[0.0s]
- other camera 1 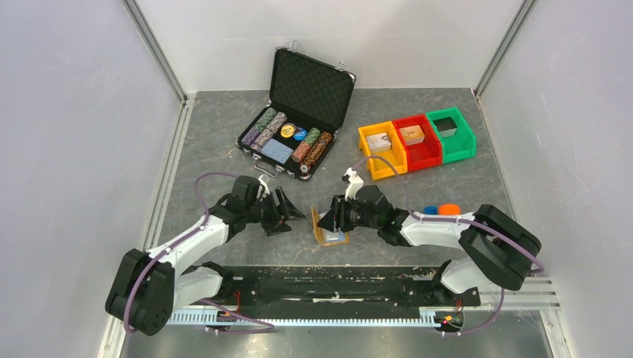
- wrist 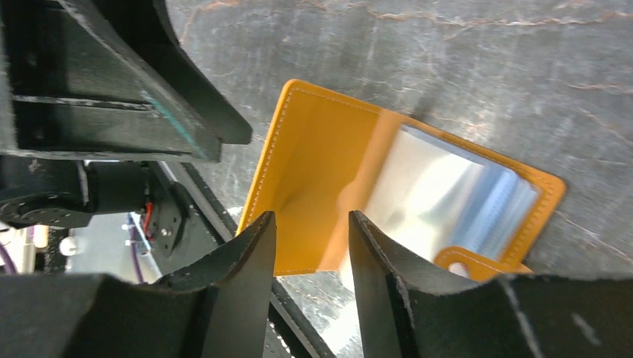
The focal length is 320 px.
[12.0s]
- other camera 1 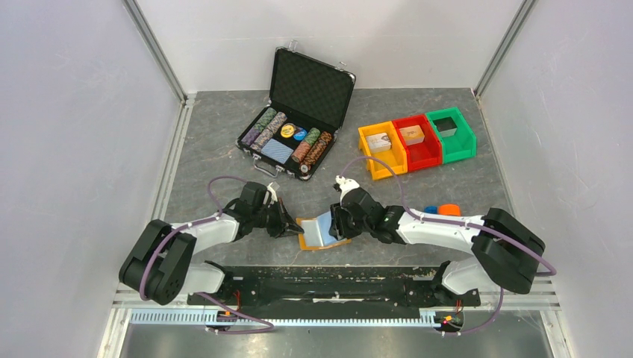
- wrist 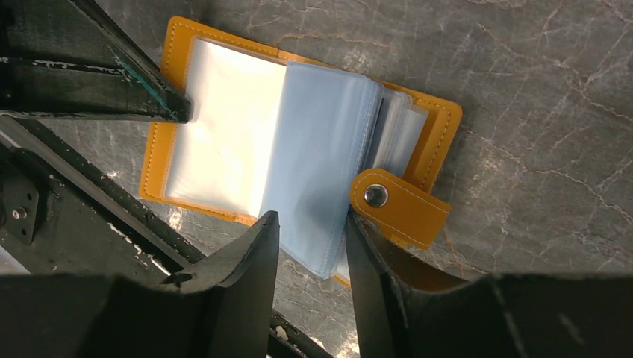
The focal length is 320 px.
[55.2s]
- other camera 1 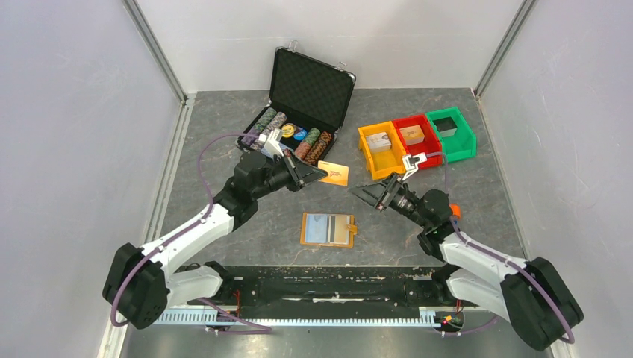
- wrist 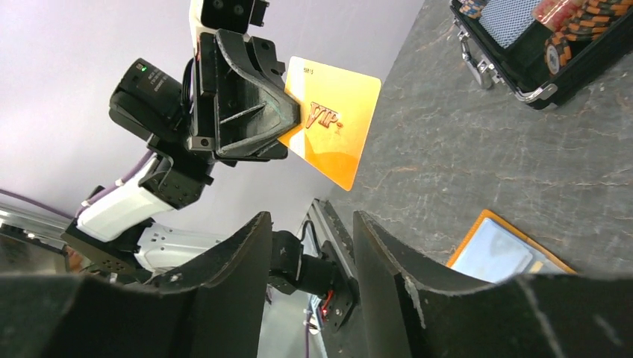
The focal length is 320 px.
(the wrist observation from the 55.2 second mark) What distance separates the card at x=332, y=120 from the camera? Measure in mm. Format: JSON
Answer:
{"answer_mm": 163}
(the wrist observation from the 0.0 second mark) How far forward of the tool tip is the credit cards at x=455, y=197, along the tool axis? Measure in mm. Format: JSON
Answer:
{"answer_mm": 11}
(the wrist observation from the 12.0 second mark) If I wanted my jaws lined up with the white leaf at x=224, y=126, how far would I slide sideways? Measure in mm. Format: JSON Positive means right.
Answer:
{"right_mm": -50}
